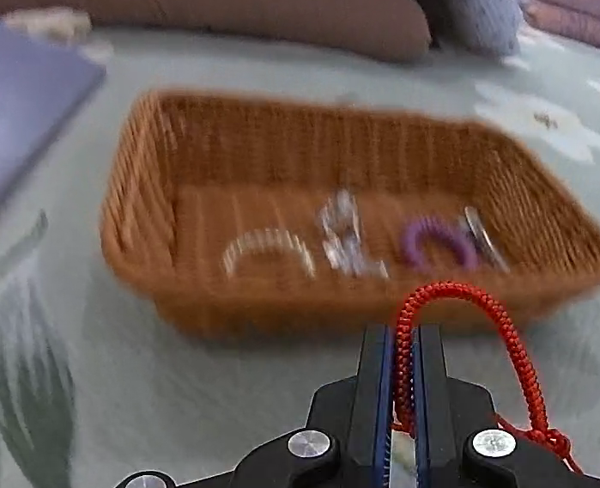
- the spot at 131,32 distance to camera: 60.4 centimeters
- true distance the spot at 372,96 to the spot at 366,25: 14.6 centimeters
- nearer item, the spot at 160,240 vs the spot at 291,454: the spot at 291,454
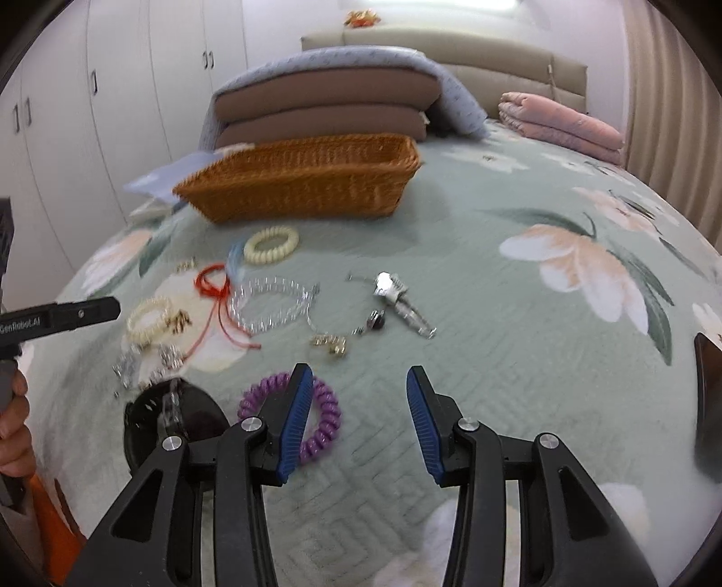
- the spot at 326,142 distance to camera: 36.7 centimeters
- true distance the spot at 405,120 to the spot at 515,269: 57.7 centimeters
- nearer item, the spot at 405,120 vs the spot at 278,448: the spot at 278,448
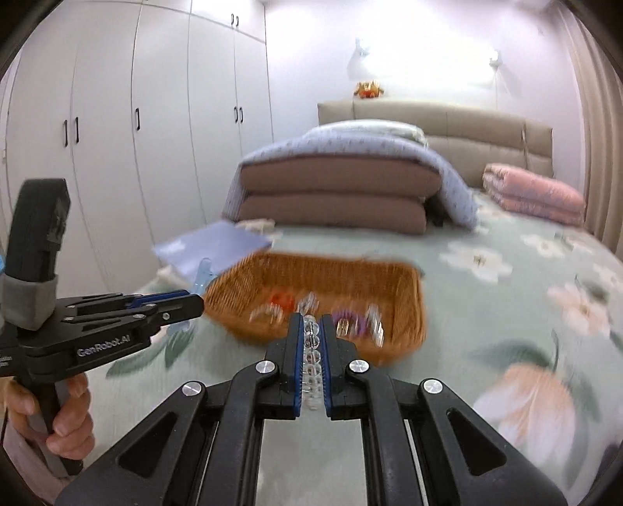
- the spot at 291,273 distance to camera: 41.7 centimeters
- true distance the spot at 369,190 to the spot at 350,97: 145.2 centimeters
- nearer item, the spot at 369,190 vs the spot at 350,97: the spot at 369,190
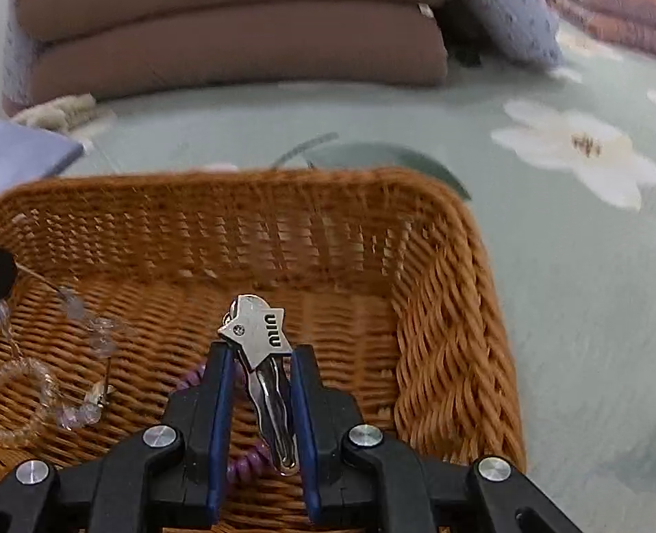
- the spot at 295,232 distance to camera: 21.7 centimeters
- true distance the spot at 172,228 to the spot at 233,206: 3.9 centimeters
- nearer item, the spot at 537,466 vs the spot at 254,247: the spot at 537,466
